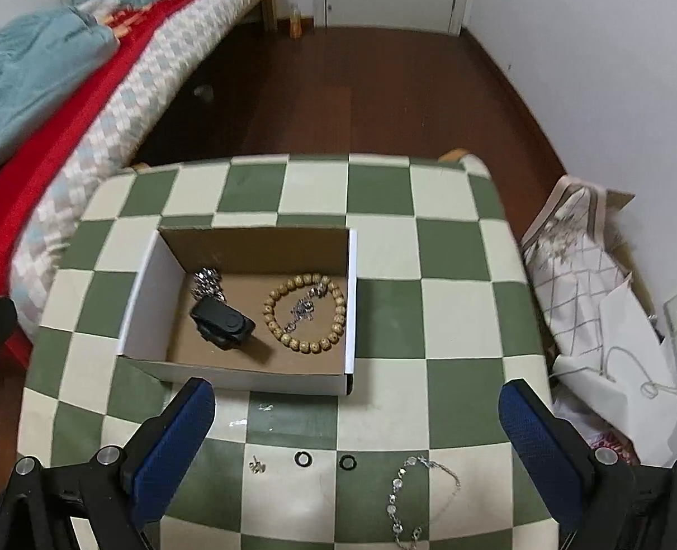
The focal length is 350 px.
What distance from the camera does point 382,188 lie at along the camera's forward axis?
0.397 m

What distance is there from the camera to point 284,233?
0.286 metres

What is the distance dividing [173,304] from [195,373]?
0.345 feet

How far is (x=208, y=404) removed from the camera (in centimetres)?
10.0

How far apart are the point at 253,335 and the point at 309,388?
0.269 ft

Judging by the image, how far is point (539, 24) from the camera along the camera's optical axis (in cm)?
93.6

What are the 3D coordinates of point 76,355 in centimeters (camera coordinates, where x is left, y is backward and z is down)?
(29.0, -29.1, 8.6)

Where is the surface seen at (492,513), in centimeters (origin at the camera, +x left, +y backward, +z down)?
(-12.8, -21.7, 20.2)

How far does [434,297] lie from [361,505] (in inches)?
7.93

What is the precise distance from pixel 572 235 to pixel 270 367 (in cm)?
71.5

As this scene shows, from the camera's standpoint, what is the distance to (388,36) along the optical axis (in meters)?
1.715

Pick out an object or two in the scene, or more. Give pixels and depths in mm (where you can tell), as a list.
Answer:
- silver chain bracelet (406,496)
- white cardboard box (146,288): 264 mm
- wooden bead bracelet (305,311)
- black watch (222,323): 255 mm
- small stud (256,464): 246 mm
- green-and-cream checked table (387,250): 353 mm

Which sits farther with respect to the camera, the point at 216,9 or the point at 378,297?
the point at 216,9

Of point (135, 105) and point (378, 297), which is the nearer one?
point (378, 297)

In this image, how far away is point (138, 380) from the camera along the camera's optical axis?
28.2 centimetres

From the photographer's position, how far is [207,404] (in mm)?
99

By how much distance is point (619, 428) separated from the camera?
41.0 centimetres

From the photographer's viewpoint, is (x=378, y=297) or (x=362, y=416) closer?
(x=362, y=416)
